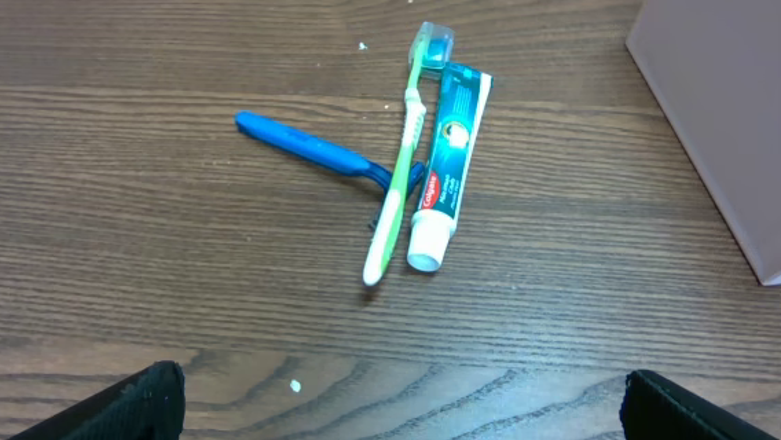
Sweeping your gaze from the left side of the picture, which of the blue handle or the toothpaste tube would you notice earlier?
the blue handle
Should the camera pan left to bring the blue handle to the centre of the shot?
yes
